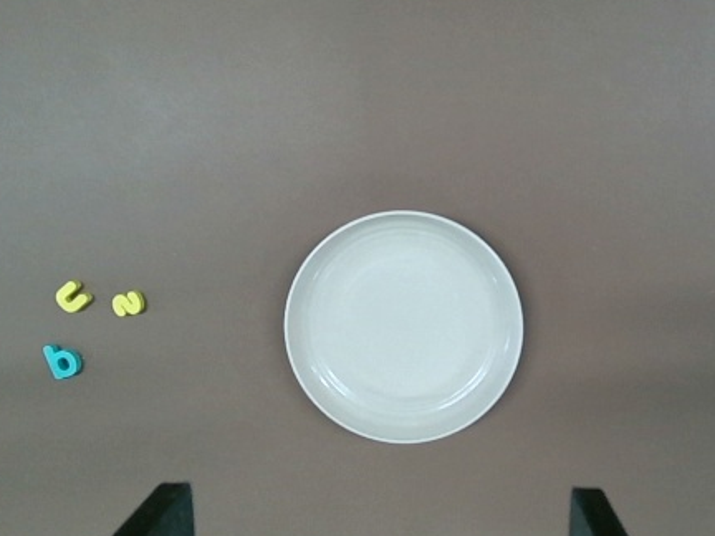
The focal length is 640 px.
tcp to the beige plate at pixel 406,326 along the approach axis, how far ~15.2 in
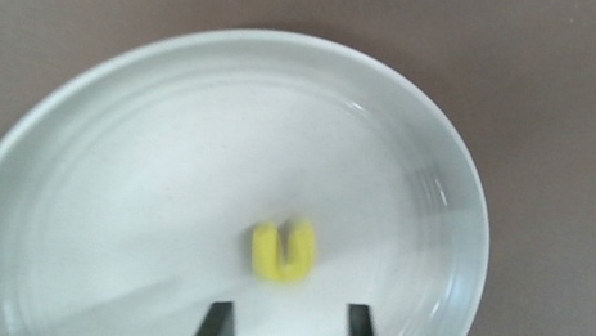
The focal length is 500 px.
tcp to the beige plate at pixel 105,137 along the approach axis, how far ~0.6 in
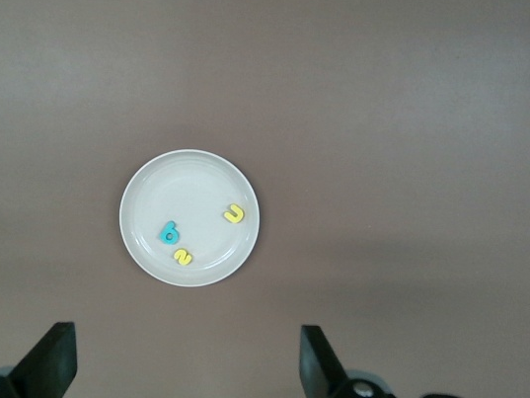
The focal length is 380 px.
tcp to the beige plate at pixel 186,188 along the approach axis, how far ~15.6 in
